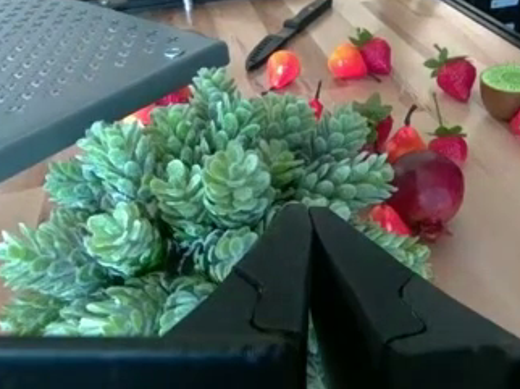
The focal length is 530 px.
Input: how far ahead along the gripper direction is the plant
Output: 42 millimetres or so.
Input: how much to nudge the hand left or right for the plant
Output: Looks like 25 millimetres left.
